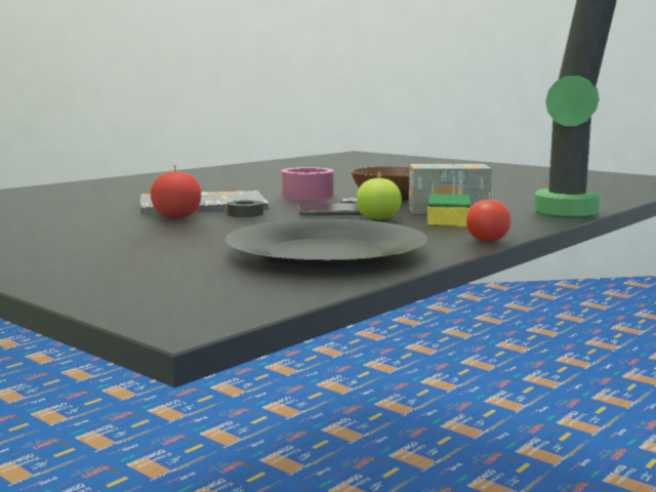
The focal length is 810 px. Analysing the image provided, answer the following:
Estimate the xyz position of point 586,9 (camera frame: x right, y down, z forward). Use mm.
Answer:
(397, -362, 1232)

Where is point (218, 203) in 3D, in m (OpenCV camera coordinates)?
(-0.181, -0.071, 1.348)

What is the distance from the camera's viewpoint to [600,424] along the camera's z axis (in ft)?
8.322

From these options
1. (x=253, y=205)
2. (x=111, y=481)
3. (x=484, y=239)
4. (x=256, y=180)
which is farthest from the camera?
(x=111, y=481)

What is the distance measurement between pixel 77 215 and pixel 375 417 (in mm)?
1529

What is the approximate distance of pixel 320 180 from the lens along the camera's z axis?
1.465 meters

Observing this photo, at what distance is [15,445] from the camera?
241.7cm

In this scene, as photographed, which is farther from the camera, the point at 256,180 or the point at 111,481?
the point at 111,481

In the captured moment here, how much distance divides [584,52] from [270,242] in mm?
585

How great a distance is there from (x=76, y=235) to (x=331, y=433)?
1.508 meters

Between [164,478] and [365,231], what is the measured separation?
137.5 centimetres

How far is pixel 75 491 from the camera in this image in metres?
2.150

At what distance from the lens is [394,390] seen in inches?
111.18

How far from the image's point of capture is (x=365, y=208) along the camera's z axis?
1240mm

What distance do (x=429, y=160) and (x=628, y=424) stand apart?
1.118 metres

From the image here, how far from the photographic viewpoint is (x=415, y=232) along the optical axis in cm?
106.6

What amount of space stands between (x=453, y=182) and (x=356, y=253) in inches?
13.97

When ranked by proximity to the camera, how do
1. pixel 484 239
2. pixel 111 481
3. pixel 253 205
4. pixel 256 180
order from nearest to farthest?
pixel 484 239 < pixel 253 205 < pixel 256 180 < pixel 111 481

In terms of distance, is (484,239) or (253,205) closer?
(484,239)

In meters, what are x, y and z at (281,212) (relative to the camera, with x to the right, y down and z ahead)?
(-0.077, -0.055, 1.334)

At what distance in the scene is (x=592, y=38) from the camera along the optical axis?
1.236 meters

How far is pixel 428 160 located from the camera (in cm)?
213.4
